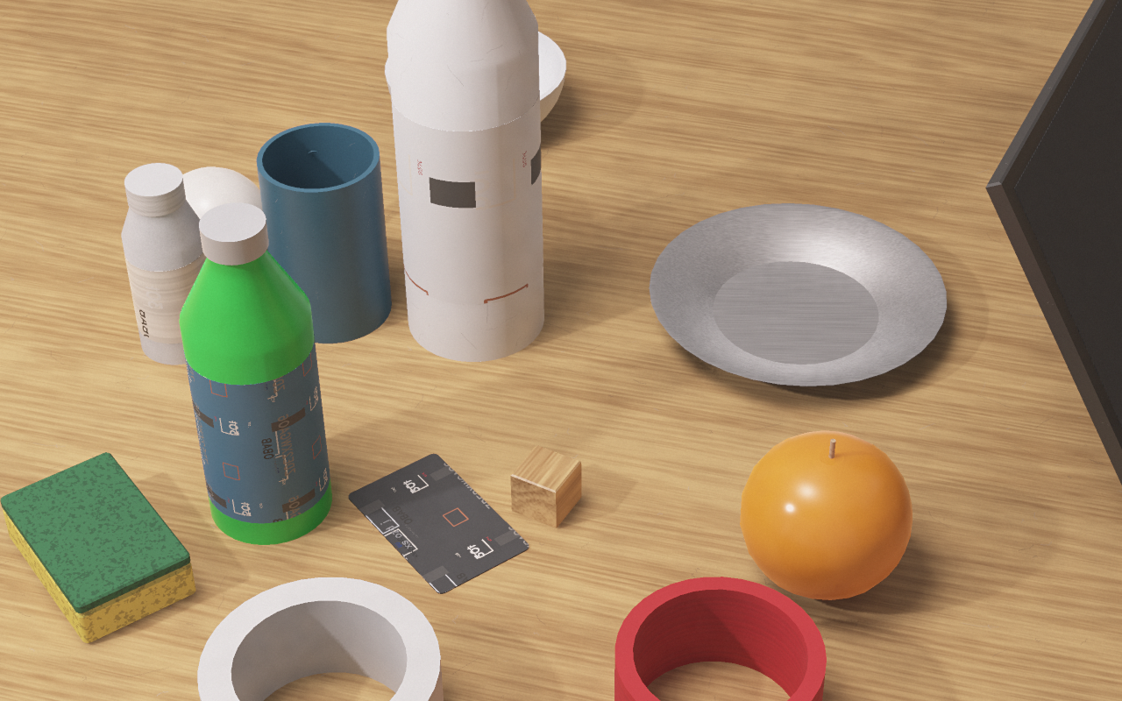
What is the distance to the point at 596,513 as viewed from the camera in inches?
40.55

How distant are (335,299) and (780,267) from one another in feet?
0.840

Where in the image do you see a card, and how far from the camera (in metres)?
(438, 523), 1.024 metres

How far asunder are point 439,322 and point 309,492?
0.475 ft

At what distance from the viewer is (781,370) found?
3.597ft

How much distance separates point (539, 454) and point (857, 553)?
17.5cm

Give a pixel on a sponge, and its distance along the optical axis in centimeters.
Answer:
(98, 546), 97.7 centimeters

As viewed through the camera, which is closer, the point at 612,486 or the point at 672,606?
the point at 672,606

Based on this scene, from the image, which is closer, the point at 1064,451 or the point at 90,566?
the point at 90,566

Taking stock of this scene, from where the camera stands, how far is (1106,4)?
1050 mm

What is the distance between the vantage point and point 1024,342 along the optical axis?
1.129 meters

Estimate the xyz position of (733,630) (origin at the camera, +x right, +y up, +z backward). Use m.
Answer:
(0.079, -0.128, -0.939)

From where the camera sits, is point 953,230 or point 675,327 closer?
point 675,327

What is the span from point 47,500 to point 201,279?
0.489 feet

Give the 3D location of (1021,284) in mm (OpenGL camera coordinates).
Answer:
(261, 38, -1169)

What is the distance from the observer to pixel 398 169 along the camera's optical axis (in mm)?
1072

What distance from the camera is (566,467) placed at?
101.8 centimetres

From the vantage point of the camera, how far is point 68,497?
3.292ft

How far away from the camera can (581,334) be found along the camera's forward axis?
113.9cm
